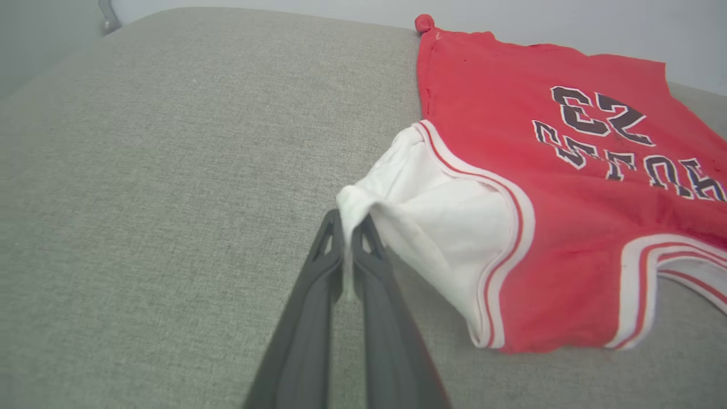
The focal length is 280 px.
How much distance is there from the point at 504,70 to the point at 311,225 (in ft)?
0.93

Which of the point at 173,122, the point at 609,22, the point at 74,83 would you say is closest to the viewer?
the point at 173,122

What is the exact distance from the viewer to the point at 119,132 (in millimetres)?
204

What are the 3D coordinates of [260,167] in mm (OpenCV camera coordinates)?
(-73, -26, 194)

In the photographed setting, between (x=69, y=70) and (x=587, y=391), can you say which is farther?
(x=69, y=70)

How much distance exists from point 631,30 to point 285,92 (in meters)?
0.73

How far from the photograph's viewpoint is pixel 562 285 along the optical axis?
15.4cm

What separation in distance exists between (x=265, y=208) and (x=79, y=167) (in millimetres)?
137

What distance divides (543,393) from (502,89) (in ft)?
0.86

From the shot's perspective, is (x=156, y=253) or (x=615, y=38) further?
(x=615, y=38)

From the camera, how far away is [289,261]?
16.3cm

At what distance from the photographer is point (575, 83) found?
0.31m

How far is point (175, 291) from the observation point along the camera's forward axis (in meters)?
0.15

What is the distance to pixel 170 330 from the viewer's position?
14.2 centimetres

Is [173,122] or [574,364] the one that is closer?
[574,364]

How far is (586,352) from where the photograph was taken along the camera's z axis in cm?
15.4

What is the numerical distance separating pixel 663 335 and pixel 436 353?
0.14 m

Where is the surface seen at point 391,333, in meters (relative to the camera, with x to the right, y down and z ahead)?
(0.006, 0.028, 0.061)

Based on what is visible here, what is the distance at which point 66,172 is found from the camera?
0.18 metres

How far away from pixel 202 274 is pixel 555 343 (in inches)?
7.78

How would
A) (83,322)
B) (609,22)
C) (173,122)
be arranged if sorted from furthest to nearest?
(609,22) > (173,122) > (83,322)

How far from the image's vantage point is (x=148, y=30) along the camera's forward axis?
325 mm

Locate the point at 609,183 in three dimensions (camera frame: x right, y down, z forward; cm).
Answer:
(17.5, -1.5, 19.4)
